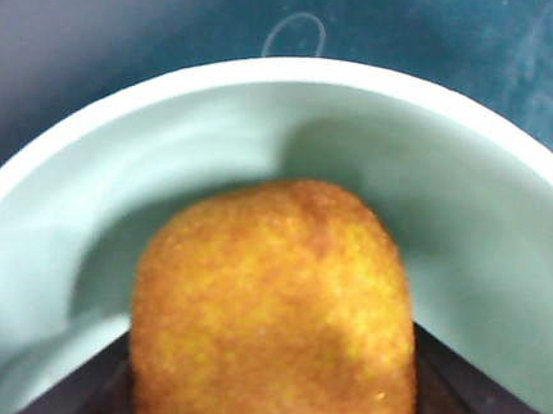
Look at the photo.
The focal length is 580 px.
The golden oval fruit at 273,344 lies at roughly 8.8 cm from the camera.
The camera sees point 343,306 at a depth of 8.9 cm.
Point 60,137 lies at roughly 8.7 cm from the camera.
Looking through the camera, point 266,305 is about 8.8 cm away.
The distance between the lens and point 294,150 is 12.1 cm.
